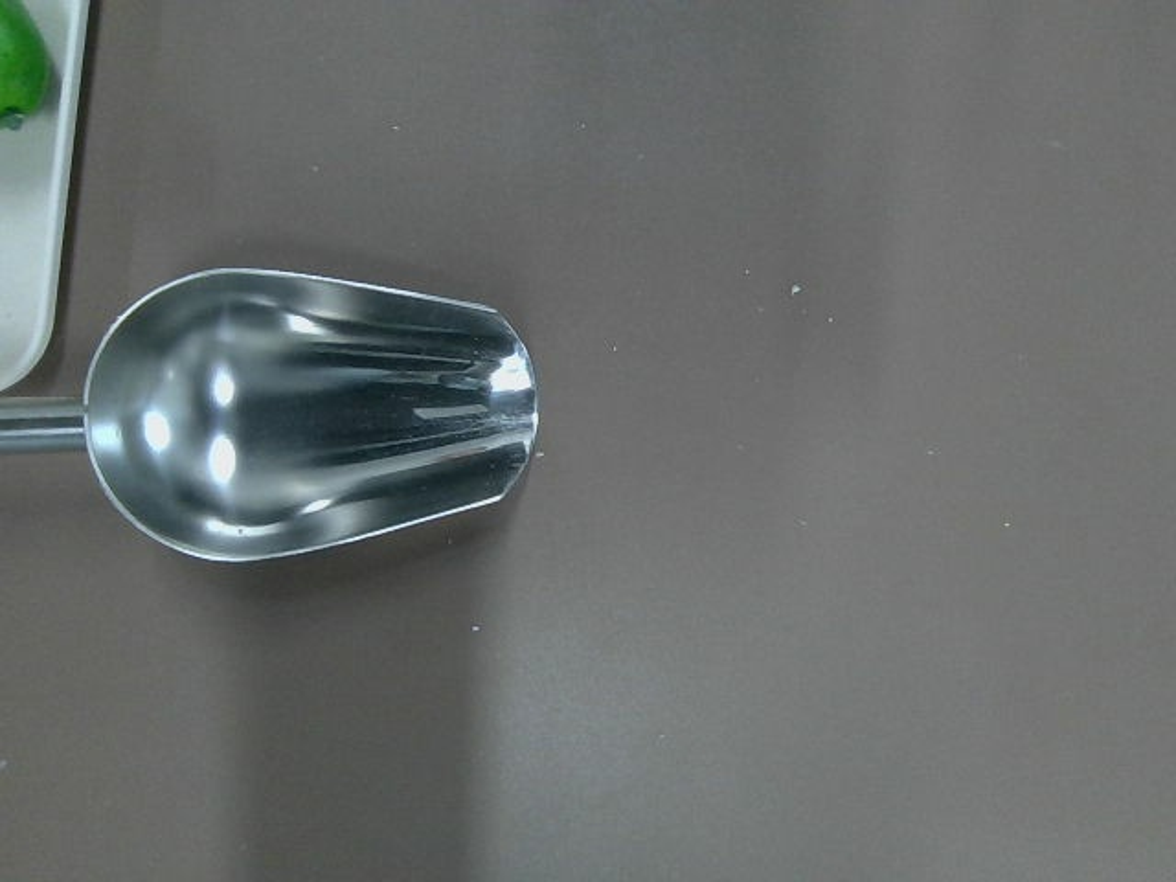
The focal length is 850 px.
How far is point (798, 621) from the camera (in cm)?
33.1
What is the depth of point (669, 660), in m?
0.332
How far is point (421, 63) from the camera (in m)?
0.317
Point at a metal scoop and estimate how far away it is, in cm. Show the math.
Position in the image: (315, 416)
Edges: (268, 271), (268, 557)
Size in pixels = 557 - 271 = 286 px
Physical size ≈ 10.1 cm
Distance from the camera = focal length · physical size / size in pixels = 850 · 10.1 / 286 = 30.0 cm
